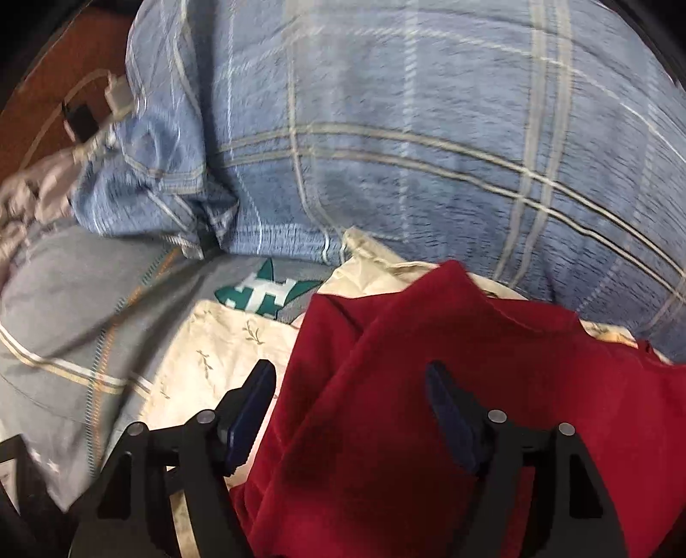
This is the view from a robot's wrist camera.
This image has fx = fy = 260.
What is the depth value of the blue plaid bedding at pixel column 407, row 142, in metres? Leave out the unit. 0.126
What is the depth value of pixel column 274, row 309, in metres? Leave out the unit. 0.206
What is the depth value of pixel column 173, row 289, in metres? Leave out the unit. 0.221
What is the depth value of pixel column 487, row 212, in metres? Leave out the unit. 0.129
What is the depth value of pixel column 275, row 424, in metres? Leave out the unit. 0.116
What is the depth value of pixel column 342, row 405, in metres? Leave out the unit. 0.114
